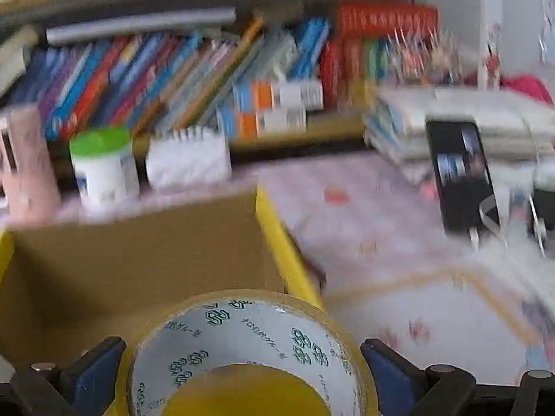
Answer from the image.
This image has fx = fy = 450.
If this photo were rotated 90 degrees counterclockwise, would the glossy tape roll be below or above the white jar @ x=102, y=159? Above.
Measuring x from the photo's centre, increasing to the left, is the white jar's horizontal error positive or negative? Positive.
